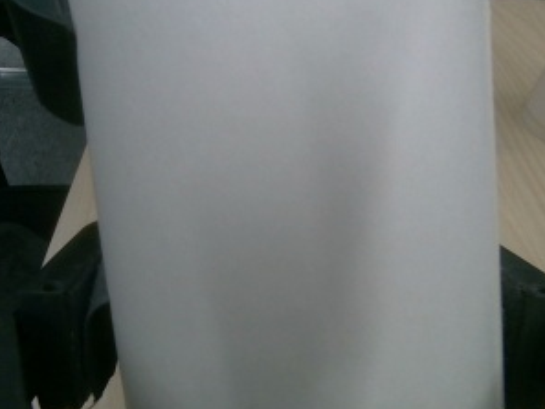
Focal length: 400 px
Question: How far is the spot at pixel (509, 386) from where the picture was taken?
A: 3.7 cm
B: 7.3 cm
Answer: B

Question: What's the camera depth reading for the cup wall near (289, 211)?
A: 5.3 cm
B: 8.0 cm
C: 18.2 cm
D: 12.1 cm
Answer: A

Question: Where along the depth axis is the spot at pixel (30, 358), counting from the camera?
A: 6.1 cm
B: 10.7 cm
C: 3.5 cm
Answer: A

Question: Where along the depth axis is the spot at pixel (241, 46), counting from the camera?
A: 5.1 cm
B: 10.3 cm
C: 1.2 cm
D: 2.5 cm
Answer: A

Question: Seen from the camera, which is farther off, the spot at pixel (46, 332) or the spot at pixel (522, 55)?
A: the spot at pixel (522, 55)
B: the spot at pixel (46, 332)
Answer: A

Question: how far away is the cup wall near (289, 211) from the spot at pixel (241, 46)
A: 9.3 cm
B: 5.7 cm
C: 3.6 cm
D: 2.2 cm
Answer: D

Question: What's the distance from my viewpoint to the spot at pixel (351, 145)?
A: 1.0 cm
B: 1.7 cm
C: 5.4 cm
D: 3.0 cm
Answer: C

